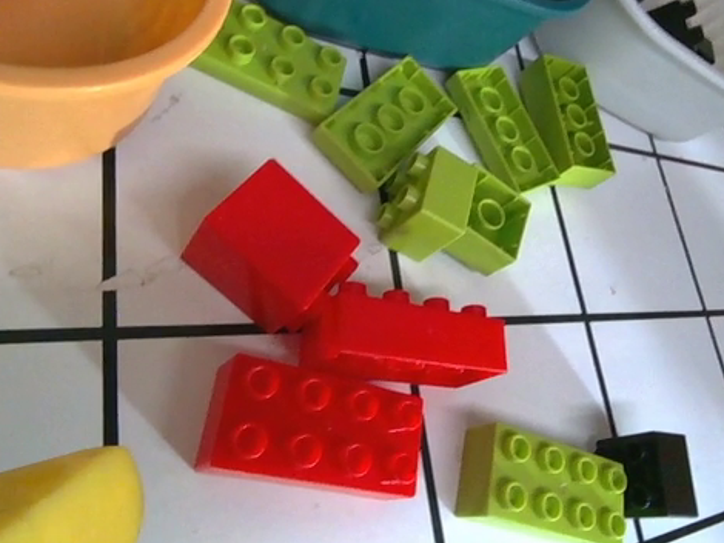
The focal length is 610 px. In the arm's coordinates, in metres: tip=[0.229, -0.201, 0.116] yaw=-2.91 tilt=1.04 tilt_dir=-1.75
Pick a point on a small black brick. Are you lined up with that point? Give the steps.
Small black brick: pixel (650, 474)
Where the gripper would land if lowered straight down: (224, 510)
Error right in the image ≈ 0.152 m
Error up in the image ≈ 0.017 m
Image right, in the arm's axes = (cos(yaw), sin(yaw)) = (cos(-2.91), sin(-2.91)) = (-0.973, -0.230)
Image up, in the arm's axes = (-sin(yaw), cos(yaw)) = (0.230, -0.973)
Move = error right * image right + error up * image up = 0.152 * (-0.973, -0.230) + 0.017 * (0.230, -0.973) = (-0.144, -0.052) m
New position = tip + move = (0.229, -0.201) + (-0.144, -0.052) = (0.085, -0.253) m
Length of the move = sqrt((-0.144)^2 + (-0.052)^2) = 0.153 m
Lined up (within 0.02 m)? 0.153 >= 0.02, so no
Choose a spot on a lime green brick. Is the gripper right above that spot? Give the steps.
Lime green brick: pixel (541, 483)
Where the gripper would land if lowered straight down: (224, 510)
Error right in the image ≈ 0.103 m
Error up in the image ≈ 0.012 m
Image right, in the arm's axes = (cos(yaw), sin(yaw)) = (cos(-2.91), sin(-2.91)) = (-0.973, -0.230)
Image up, in the arm's axes = (-sin(yaw), cos(yaw)) = (0.230, -0.973)
Move = error right * image right + error up * image up = 0.103 * (-0.973, -0.230) + 0.012 * (0.230, -0.973) = (-0.097, -0.035) m
New position = tip + move = (0.229, -0.201) + (-0.097, -0.035) = (0.132, -0.236) m
Length of the move = sqrt((-0.097)^2 + (-0.035)^2) = 0.103 m
Lined up (within 0.02 m)? 0.103 >= 0.02, so no
